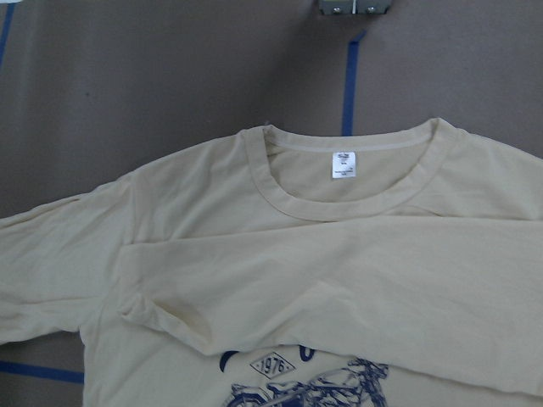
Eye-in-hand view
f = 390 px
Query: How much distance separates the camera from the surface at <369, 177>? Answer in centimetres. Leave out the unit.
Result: 35.8
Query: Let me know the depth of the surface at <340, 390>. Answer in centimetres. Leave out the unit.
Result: 32.8
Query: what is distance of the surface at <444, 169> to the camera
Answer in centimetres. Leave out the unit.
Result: 35.0
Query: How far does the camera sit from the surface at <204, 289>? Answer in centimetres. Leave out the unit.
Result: 36.0
